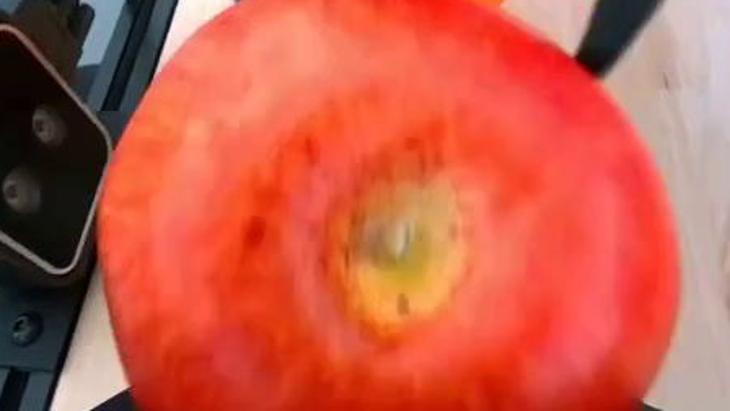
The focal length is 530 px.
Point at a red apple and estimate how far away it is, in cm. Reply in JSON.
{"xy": [388, 243], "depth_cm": 6.0}
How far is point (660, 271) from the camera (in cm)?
6.1
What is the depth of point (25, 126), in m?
0.125
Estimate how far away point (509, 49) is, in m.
0.061
